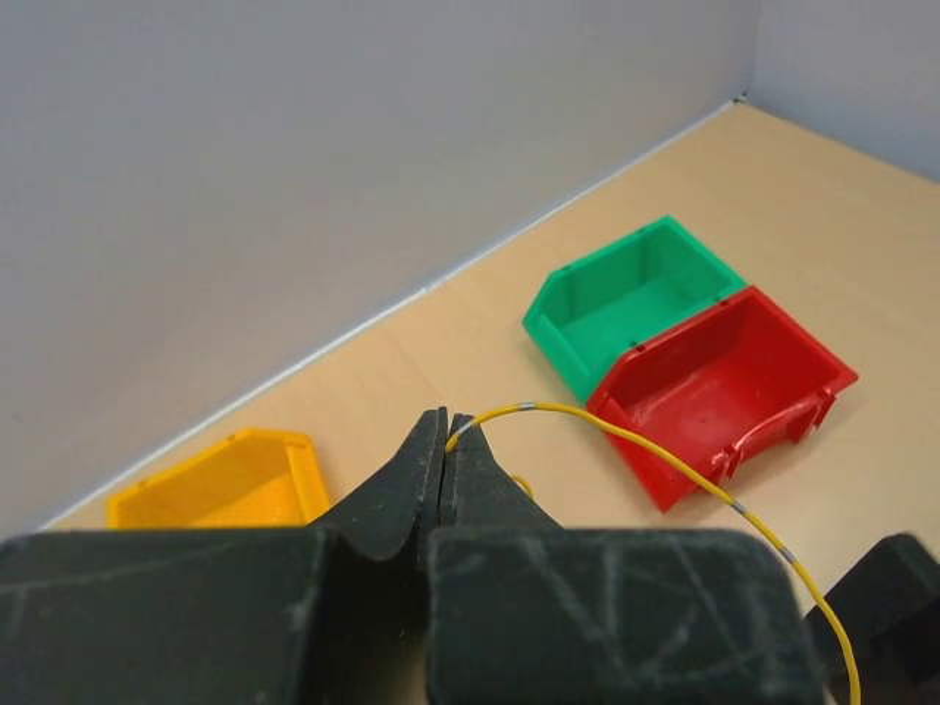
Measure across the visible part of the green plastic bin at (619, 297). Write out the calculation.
Physical span ≈ 18.1 cm
Edge pixels: (545, 353), (699, 243)
Span in the image = √((699 - 545)² + (353 - 243)²) = 189 px
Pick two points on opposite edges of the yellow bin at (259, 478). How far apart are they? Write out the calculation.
Physical span ≈ 15.9 cm
Edge pixels: (142, 480), (321, 476)
Span in the image = √((321 - 142)² + (480 - 476)²) = 179 px
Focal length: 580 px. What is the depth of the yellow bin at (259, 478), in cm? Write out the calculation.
Depth = focal length · physical span / span in the image = 580 · 15.9 / 179 = 51.5 cm
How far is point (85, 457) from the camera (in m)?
0.596
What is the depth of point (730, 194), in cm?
69.5
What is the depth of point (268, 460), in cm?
55.7
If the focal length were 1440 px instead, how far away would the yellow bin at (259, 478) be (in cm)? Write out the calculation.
Depth = focal length · physical span / span in the image = 1440 · 15.9 / 179 = 127.9 cm
